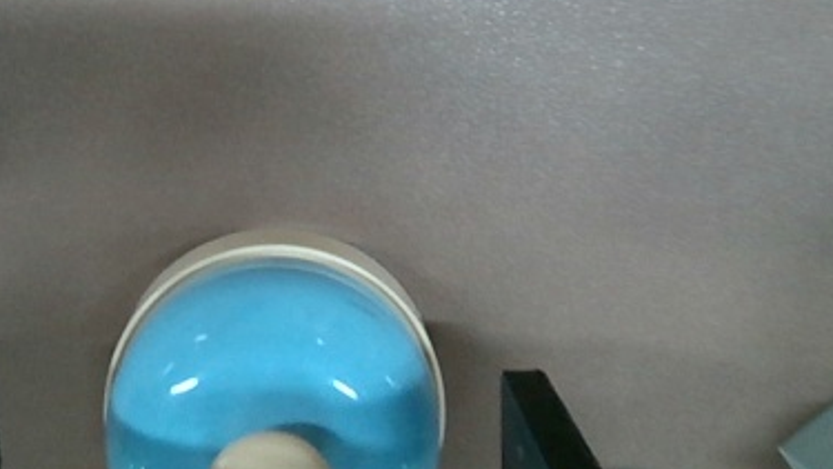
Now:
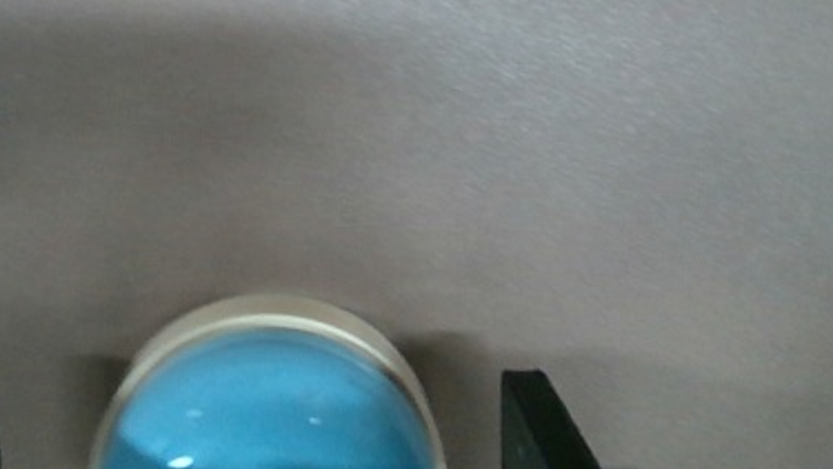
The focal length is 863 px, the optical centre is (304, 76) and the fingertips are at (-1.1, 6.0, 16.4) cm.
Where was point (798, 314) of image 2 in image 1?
[782, 239]
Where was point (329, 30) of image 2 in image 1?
[328, 15]
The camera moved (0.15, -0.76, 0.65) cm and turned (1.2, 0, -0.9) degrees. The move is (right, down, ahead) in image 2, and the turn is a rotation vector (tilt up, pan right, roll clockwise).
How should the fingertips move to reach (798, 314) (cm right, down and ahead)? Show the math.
Match in image 1: (782, 239)
Lens distortion: small
With the camera's turn undone = (782, 239) rotated by (-1.2, 0, 0.9) degrees = (781, 265)
Parallax in y = 265 − 314 = -49 px
Pixels from centre = 265 − 76 = 189 px
Depth = (focal length × move down − pixels from centre × move ahead) ÷ parallax = (863 × (-0.76) − 189 × 0.65) ÷ (-49) = (-655.88 − 122.85) ÷ (-49) = -778.73 ÷ (-49) = 15.9 cm
Right of the camera = (x − centre x) × depth ÷ focal length = (798 − 304) × 15.9 ÷ 863 = 9.1 cm
Down from the camera = (y − centre y) × depth ÷ focal length = (314 − 76) × 15.9 ÷ 863 = 4.4 cm
Offset = (right, down, depth) − fingertips = (9.1, 4.4, 15.9) − (-1.1, 6.0, 16.4) = (10.2, -1.6, -0.5) cm
If I closed now, would that point be between the fingertips? no
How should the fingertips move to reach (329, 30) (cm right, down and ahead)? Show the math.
Match in image 1: (328, 15)
Lens distortion: small
With the camera's turn undone = (328, 15) rotated by (-1.2, 0, 0.9) degrees = (329, 34)
Parallax in y = 34 − 30 = 4 px, too small to triangulate
Depth ≈ 16.1 cm
Right of the camera = (x − centre x) × depth ÷ focal length = (329 − 304) × 16.1 ÷ 863 = 0.5 cm
Down from the camera = (y − centre y) × depth ÷ focal length = (30 − 76) × 16.1 ÷ 863 = -0.9 cm
Offset = (right, down, depth) − fingertips = (0.5, -0.9, 16.1) − (-1.1, 6.0, 16.4) = (1.6, -6.9, -0.3) cm
If I closed now, would that point be between the fingertips? no
